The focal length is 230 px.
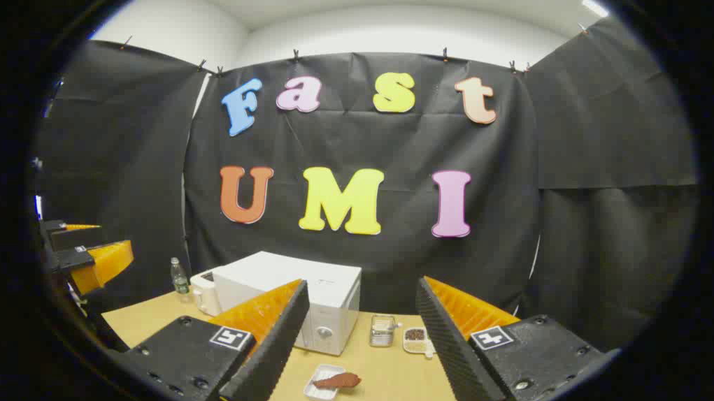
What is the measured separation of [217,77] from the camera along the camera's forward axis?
3.412 feet

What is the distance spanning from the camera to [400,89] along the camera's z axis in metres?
0.924

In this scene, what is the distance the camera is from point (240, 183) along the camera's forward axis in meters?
1.022

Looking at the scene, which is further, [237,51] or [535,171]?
[237,51]

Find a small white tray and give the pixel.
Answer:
(319, 394)

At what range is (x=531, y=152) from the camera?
30.80 inches

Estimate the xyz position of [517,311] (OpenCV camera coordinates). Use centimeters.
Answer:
(78.8, 63.4, 75.7)

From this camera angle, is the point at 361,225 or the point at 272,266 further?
the point at 361,225

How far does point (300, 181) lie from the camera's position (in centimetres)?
98.6

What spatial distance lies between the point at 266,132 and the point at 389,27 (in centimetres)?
107.9

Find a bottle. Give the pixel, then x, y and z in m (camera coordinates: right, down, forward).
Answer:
(178, 276), at (-0.737, 0.363, 0.652)

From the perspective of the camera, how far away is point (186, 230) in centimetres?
105.4

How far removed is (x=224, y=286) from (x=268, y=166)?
0.660 metres

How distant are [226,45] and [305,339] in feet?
6.628

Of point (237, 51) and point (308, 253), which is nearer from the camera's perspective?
point (308, 253)

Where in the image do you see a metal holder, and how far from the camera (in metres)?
(382,330), 0.591 metres

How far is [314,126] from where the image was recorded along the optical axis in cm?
97.8

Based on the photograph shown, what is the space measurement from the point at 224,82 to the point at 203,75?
19.2cm

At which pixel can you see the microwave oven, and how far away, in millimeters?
(331, 304), 487 millimeters

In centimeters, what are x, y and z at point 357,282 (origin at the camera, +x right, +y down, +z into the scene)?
(0.2, 31.4, 70.7)

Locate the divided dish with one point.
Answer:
[417,338]

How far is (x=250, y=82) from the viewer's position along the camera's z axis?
39.89 inches
